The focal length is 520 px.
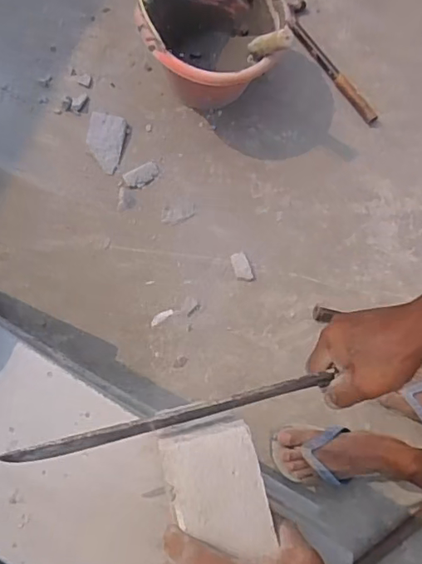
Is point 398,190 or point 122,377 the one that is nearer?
point 122,377

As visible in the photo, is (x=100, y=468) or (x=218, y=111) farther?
(x=218, y=111)

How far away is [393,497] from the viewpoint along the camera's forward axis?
3.251 ft

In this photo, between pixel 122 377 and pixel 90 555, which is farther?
pixel 122 377

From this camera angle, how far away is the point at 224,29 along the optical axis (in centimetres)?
112.0

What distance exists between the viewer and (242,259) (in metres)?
1.05

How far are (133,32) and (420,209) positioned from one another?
2.499 feet

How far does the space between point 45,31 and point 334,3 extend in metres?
0.69

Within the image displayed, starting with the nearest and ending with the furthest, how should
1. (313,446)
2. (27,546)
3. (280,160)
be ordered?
(27,546) → (313,446) → (280,160)

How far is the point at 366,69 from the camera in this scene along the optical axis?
1.19 m

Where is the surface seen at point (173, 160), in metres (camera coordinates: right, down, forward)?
(-0.082, -0.261, 1.090)

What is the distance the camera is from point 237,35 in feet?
3.66

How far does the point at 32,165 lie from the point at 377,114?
2.539 feet

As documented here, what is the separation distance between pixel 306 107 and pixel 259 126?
115 mm

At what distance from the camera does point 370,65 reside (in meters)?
1.20

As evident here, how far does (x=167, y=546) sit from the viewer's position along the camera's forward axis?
1.294 feet

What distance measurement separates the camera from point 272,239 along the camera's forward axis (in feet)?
3.53

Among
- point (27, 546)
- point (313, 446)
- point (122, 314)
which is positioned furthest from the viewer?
point (122, 314)

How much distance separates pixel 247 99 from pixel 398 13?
46.1 centimetres

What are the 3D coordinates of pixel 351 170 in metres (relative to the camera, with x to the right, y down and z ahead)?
(0.305, -0.244, 1.134)

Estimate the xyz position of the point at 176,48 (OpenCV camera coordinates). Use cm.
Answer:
(-8.0, -53.7, 115.1)

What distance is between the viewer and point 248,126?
112.6 centimetres

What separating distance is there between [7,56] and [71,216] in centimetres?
41.8
